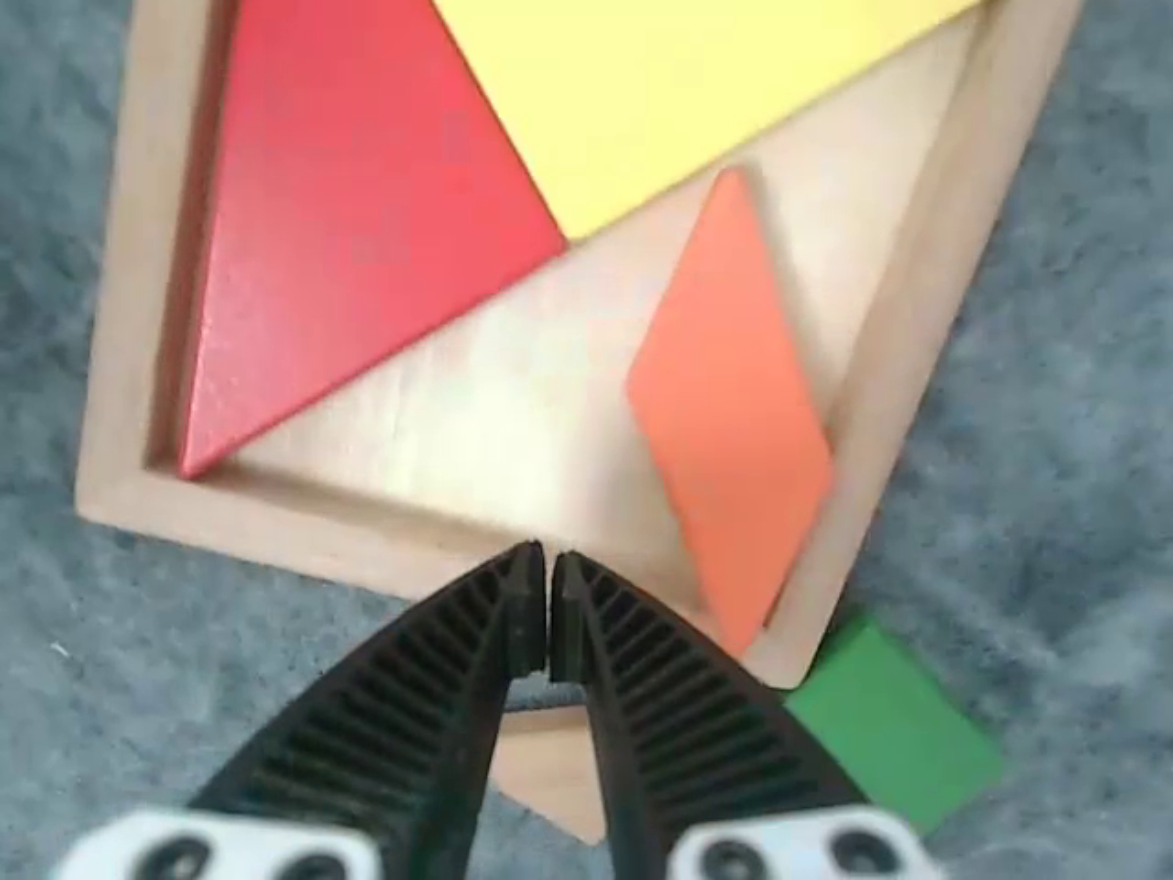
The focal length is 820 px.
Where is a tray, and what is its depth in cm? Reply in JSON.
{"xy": [149, 497], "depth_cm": 12.6}
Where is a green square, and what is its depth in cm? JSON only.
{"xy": [893, 721], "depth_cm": 14.0}
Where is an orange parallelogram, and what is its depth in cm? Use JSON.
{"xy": [734, 413], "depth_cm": 12.7}
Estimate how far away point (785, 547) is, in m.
0.13
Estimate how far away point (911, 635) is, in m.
0.15
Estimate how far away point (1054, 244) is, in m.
0.13
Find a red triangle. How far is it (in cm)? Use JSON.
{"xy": [350, 204], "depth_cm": 11.8}
